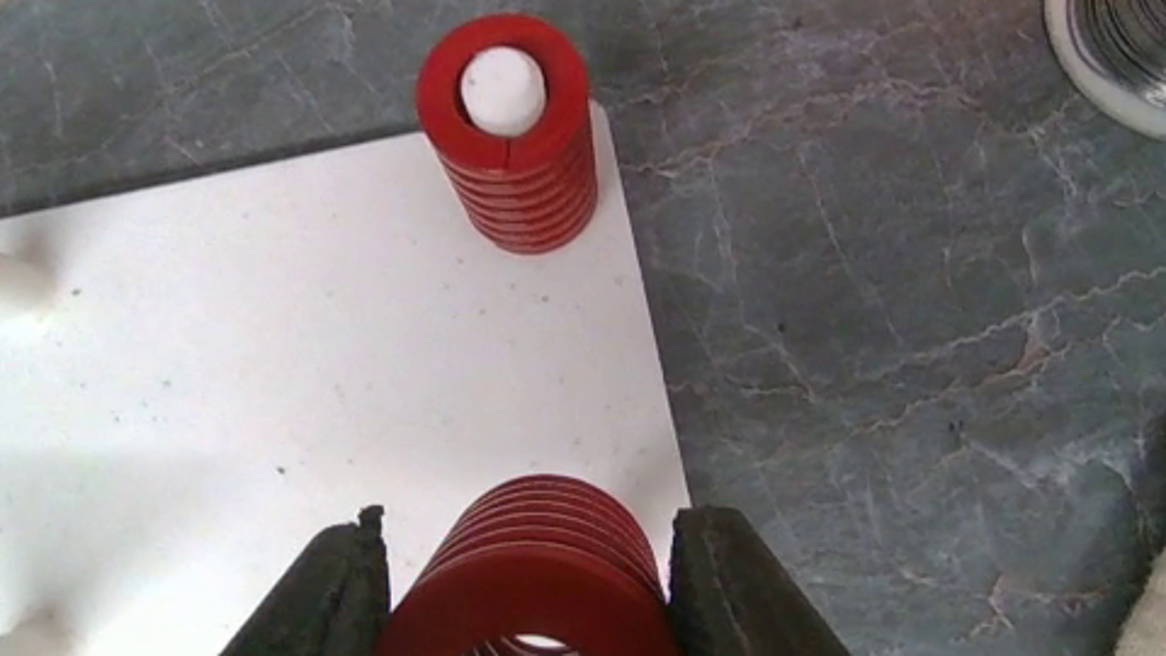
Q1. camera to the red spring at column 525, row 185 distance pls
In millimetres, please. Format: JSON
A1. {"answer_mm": 165}

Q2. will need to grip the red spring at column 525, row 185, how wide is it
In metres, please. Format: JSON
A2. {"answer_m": 0.027}

